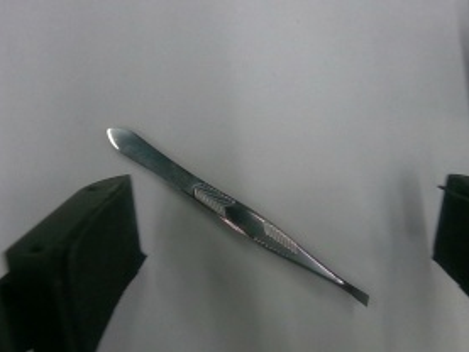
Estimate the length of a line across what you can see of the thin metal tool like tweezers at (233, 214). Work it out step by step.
Physical span ≈ 9.0 cm
Endpoints: (107, 131), (366, 301)
Apparent span = √((366 − 107)² + (301 − 131)²) = 310 px
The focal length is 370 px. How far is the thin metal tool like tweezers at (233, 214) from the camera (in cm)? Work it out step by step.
Depth = focal length × physical span / apparent span = 370 × 9.0 / 310 = 10.7 cm
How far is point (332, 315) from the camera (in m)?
0.107
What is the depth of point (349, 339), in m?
0.106
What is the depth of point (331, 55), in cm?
10.9
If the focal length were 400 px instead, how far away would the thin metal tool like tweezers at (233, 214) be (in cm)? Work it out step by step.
Depth = focal length × physical span / apparent span = 400 × 9.0 / 310 = 11.6 cm
